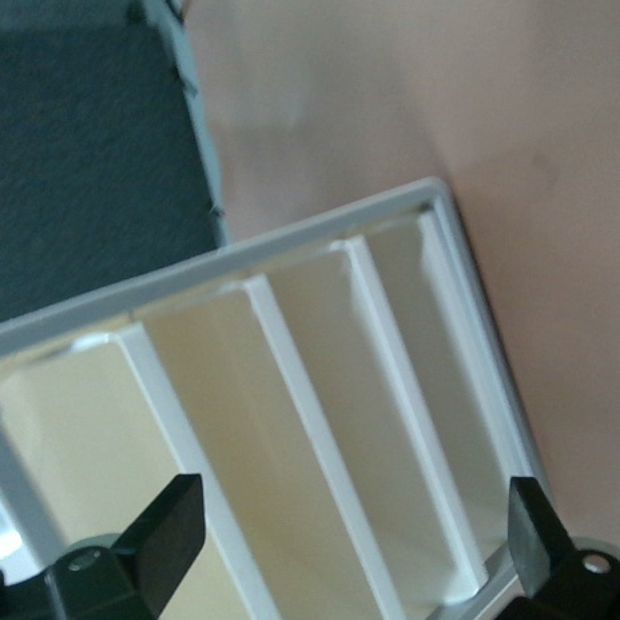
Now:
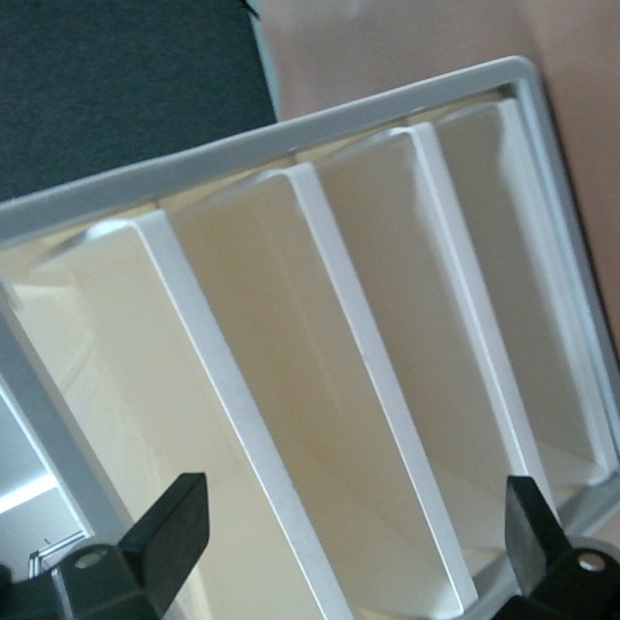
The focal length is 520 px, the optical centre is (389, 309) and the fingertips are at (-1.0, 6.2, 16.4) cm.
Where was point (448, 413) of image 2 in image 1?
[384, 479]
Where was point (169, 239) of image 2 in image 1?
[145, 347]
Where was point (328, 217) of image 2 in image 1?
[278, 318]
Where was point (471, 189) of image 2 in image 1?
[397, 287]
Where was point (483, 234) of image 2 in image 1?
[409, 324]
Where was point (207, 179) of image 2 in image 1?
[177, 294]
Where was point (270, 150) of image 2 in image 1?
[231, 267]
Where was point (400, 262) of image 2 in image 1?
[339, 351]
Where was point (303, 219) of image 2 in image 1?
[257, 322]
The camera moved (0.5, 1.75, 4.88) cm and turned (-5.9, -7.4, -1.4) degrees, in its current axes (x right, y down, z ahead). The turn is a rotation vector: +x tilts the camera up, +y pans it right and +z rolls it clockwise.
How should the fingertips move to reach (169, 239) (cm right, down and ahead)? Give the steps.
Same point in image 1: (145, 347)
Lens distortion: small
Corrected for the turn = (145, 347) rotated by (5.9, 7.4, 1.4) degrees = (223, 288)
Shift in x = 223 - 169 = 54 px
Pixels from centre = 223 - 389 = -166 px
Depth = (focal length * move right - pixels from centre * move ahead) / shift = (520 * 0.5 - (-166) * 4.88) / 54 = (260 - (-810.08)) / 54 = 1070.08 / 54 = 19.8 cm
Right of the camera = (x - centre x) * depth / focal length = (169 - 389) * 19.8 / 520 = -8.4 cm
Down from the camera = (y - centre y) * depth / focal length = (239 - 309) * 19.8 / 520 = -2.7 cm
From the fingertips = (right, down, depth) - fingertips = (-8.4, -2.7, 19.8) - (-1.0, 6.2, 16.4) = (-7.4, -8.9, 3.4) cm
Between the fingers? no
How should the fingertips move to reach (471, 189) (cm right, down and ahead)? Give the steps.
Same point in image 1: (397, 287)
Lens distortion: small
Corrected for the turn = (397, 287) rotated by (5.9, 7.4, 1.4) degrees = (466, 233)
Shift in y = 233 - 189 = 44 px
Pixels from centre = 233 - 309 = -76 px
Depth = (focal length * move down - pixels from centre * move ahead) / shift = (520 * 1.75 - (-76) * 4.88) / 44 = (910 - (-370.88)) / 44 = 1280.88 / 44 = 29.1 cm
Right of the camera = (x - centre x) * depth / focal length = (471 - 389) * 29.1 / 520 = 4.6 cm
Down from the camera = (y - centre y) * depth / focal length = (189 - 309) * 29.1 / 520 = -6.7 cm
From the fingertips = (right, down, depth) - fingertips = (4.6, -6.7, 29.1) - (-1.0, 6.2, 16.4) = (5.6, -12.9, 12.7) cm
Between the fingers? no
